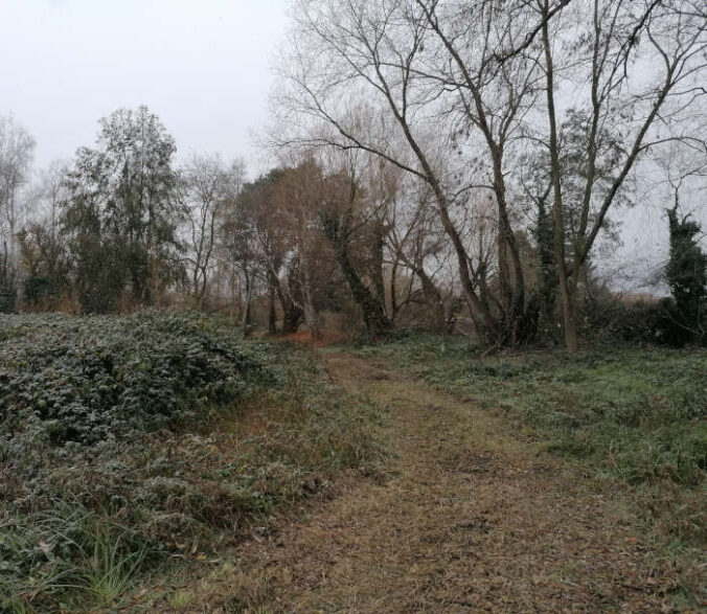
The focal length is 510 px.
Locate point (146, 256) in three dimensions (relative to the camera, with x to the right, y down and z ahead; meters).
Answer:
(-9.59, -2.33, 23.58)

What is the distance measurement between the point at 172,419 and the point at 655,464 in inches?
199

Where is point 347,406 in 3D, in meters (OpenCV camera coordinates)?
(-0.09, 1.48, 7.56)

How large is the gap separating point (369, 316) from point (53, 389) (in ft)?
49.0

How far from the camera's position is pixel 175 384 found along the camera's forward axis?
21.7 feet

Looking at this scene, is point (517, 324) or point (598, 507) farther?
point (517, 324)

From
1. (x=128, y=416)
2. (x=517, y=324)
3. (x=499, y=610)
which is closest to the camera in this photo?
(x=499, y=610)

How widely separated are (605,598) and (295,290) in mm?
23748

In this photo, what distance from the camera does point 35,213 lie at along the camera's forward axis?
94.1ft

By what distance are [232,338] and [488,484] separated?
5652 mm

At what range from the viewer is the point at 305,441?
530 centimetres

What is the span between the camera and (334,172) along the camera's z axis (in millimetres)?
20219

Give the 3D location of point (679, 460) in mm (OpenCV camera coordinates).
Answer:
(2994, 1413, 4668)

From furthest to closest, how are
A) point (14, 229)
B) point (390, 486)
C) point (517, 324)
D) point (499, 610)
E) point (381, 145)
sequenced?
point (14, 229)
point (381, 145)
point (517, 324)
point (390, 486)
point (499, 610)

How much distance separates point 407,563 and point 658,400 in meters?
5.05

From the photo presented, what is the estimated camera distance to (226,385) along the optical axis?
7004mm

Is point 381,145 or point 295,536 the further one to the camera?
point 381,145

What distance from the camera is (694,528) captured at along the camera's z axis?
11.4 feet

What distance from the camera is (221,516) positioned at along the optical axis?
3756 millimetres

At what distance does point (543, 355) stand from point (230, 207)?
2057 cm

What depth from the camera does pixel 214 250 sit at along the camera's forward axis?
29.1m

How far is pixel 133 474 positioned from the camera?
3.98 meters
